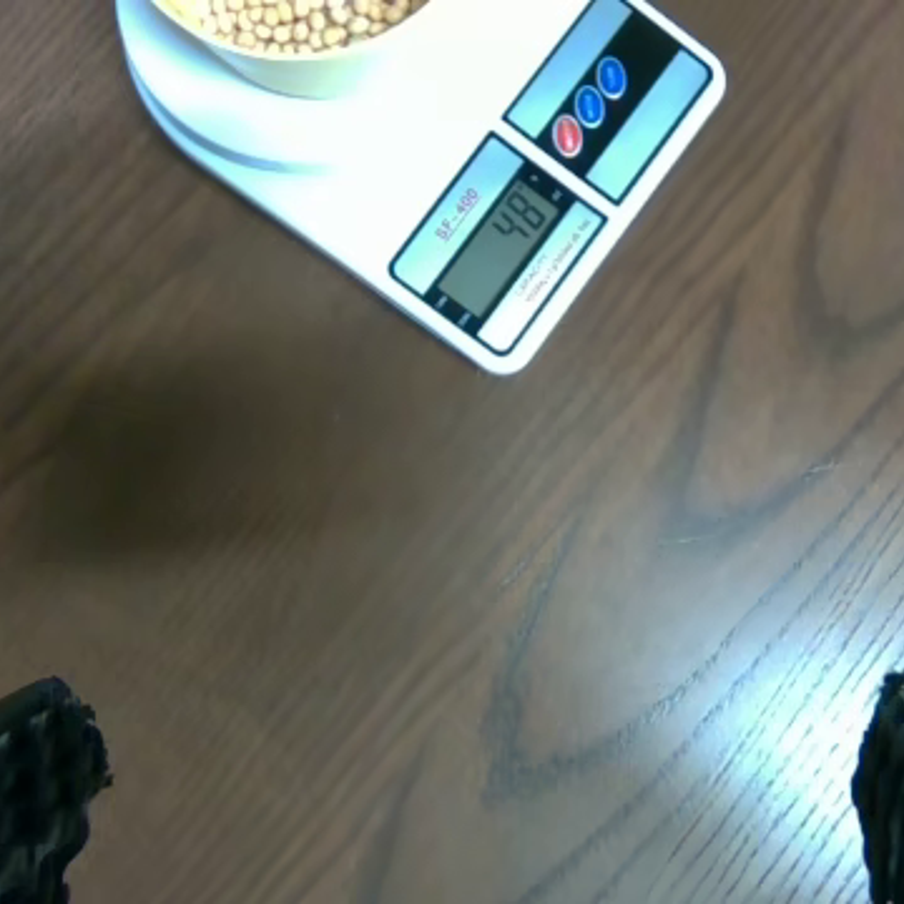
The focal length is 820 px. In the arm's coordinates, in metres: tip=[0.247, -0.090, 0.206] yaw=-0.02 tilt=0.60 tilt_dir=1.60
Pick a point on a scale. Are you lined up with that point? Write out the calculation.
Scale: at (463, 179)
Where the gripper would land, going straight down: (499, 621)
Offset right in the picture ~ -0.013 m
Offset up in the picture ~ 0.164 m
Picture right, in the arm's axes = (cos(yaw), sin(yaw)) = (cos(-0.02), sin(-0.02)) = (1.000, -0.020)
Picture up, in the arm's axes = (-sin(yaw), cos(yaw)) = (0.020, 1.000)
Move = offset right * picture right + offset up * picture up = -0.013 * (1.000, -0.020) + 0.164 * (0.020, 1.000) = (-0.010, 0.164) m
Goal = tip + move = (0.247, -0.090) + (-0.010, 0.164) = (0.237, 0.074) m
Distance to move = sqrt((-0.010)**2 + 0.164**2) = 0.164 m
Lined up (within 0.02 m)? 0.164 >= 0.02, so no
